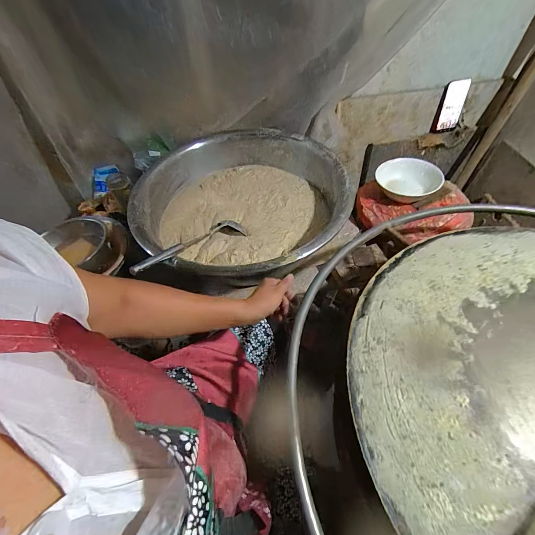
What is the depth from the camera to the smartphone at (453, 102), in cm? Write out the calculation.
Edge pixels: (459, 79), (442, 132)
Actual size across the line of sight ≈ 19.1 cm
Size in the image = √((459 − 442)² + (132 − 79)²) = 56 px
Focal length ≈ 280 px
Depth = focal length × actual size / size in the image = 280 × 19.1 / 56 = 95.5 cm
